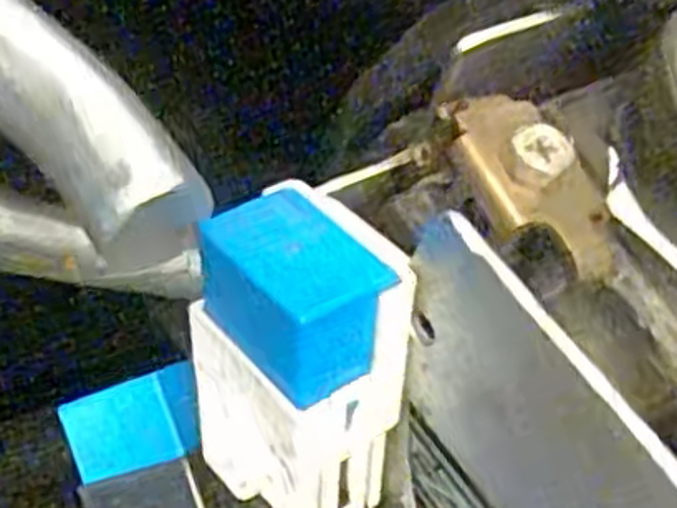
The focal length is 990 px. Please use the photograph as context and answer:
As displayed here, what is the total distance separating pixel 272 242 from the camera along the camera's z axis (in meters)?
0.127

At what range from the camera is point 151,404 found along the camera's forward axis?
0.159 m

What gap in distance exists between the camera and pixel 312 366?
123 mm

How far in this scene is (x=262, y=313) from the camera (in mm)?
127

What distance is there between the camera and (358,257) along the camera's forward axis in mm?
120

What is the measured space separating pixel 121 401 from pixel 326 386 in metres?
0.052

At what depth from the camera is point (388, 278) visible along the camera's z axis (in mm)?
117

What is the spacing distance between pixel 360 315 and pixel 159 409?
0.174ft

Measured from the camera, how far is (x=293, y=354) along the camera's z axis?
4.91 inches

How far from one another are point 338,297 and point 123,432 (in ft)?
0.191

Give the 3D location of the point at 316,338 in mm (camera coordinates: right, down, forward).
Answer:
(-3, 11, 123)

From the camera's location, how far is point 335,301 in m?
0.122

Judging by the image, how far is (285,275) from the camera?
0.414ft

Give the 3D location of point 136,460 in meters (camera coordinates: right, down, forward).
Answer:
(-0.033, 0.034, 0.160)

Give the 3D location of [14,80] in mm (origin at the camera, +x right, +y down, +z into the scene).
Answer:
(-40, -21, 122)
